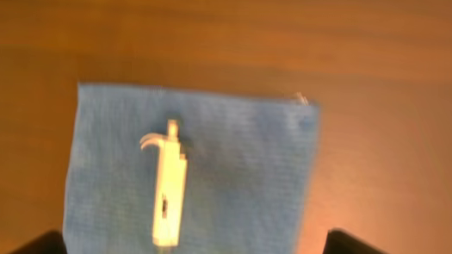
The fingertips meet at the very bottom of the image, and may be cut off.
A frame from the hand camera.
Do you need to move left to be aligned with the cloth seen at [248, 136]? no
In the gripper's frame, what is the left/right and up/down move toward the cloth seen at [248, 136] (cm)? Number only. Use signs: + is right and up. 5.4, -5.8
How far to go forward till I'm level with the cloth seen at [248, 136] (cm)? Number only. 21.8
